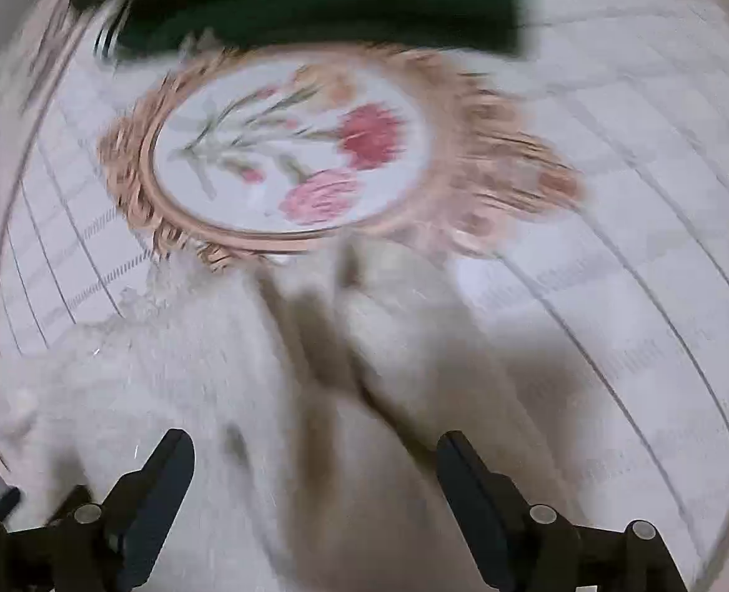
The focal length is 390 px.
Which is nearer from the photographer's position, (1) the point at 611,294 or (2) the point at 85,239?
(1) the point at 611,294

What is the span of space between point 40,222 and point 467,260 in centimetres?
43.4

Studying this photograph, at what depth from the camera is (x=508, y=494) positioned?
0.266ft

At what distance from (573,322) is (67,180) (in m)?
0.458

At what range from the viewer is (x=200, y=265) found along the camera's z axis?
24.9cm

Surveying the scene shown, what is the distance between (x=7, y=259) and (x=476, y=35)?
551 millimetres

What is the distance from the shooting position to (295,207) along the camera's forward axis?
0.233m

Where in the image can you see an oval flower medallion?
(298, 160)

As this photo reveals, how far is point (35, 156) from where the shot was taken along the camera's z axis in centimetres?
34.3

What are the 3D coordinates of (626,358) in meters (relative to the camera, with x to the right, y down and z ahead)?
(0.143, 0.028, 0.173)

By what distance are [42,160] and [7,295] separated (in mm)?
177

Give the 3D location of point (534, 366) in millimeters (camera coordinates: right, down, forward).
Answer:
(90, 34, 188)

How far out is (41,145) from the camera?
0.341 m

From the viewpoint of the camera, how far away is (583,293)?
0.183m

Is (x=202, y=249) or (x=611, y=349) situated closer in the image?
(x=611, y=349)

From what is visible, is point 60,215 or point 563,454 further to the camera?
point 60,215

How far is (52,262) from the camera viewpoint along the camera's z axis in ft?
0.994

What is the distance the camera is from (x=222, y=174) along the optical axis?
250 mm
